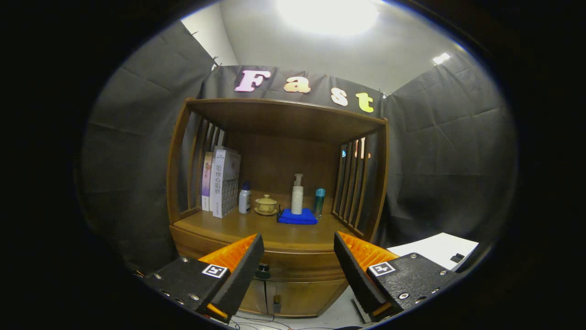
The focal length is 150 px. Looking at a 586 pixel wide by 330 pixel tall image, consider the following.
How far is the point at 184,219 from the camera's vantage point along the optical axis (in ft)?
1.103

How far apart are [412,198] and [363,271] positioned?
102.5 centimetres

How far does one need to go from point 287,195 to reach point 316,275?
414 mm

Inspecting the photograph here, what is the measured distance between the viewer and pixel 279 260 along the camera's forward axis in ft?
0.968

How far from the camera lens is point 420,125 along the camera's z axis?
2.574 feet

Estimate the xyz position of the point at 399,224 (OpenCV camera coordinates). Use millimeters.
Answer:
(725, 435, 820)

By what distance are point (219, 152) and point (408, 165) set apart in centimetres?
113.3

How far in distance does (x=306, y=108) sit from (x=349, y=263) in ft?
1.114

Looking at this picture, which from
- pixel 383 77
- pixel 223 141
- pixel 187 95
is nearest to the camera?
pixel 223 141

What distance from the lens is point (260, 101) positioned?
0.303m

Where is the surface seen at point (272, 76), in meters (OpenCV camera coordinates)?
(-0.232, -0.997, 1.105)

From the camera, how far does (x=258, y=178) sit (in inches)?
25.42

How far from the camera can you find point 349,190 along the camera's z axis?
0.513 metres

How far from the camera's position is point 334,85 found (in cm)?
120.3

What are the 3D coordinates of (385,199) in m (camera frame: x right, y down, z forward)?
(0.678, 0.251, 1.006)

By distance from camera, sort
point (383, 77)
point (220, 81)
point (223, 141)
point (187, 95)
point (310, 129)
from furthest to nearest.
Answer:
point (383, 77) > point (220, 81) > point (187, 95) > point (223, 141) > point (310, 129)

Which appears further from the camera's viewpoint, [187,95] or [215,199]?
[187,95]

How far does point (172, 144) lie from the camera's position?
0.268 metres

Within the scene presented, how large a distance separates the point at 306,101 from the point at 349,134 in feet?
2.830

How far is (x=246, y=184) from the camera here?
520 mm

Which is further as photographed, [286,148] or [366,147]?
[286,148]

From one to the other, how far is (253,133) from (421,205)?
1.075m

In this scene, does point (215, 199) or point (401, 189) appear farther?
point (401, 189)
